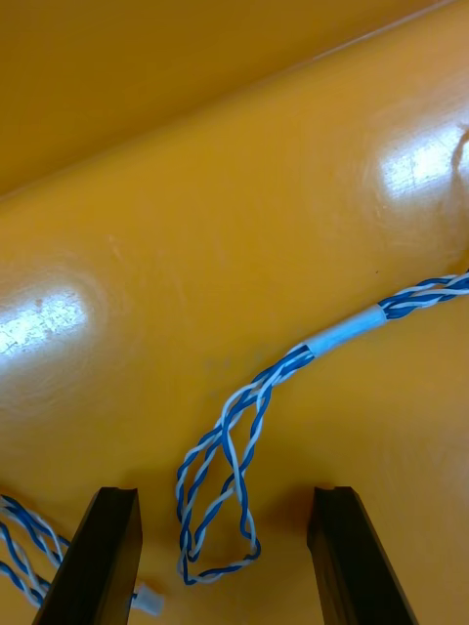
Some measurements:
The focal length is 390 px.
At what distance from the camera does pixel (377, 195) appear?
96 millimetres
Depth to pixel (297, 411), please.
103 millimetres
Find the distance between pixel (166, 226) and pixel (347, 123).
51 millimetres
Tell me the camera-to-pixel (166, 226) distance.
98 millimetres
